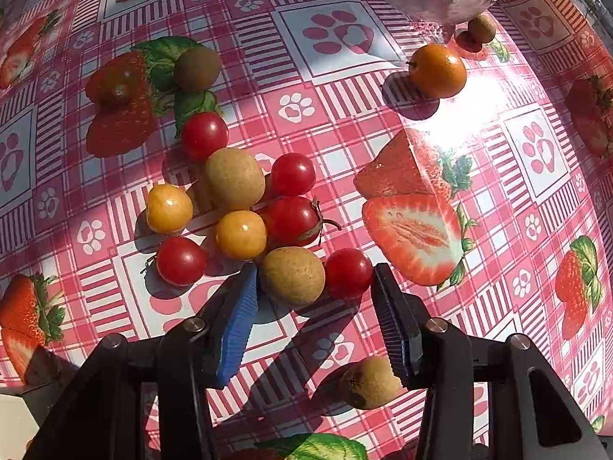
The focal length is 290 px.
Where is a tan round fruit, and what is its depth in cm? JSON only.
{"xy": [291, 271], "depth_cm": 10.6}
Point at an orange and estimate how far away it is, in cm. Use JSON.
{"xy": [436, 71], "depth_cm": 13.7}
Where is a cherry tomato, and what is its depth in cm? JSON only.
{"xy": [205, 130], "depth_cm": 12.2}
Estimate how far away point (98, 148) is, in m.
0.127
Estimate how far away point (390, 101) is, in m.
0.158
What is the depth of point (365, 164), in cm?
14.6
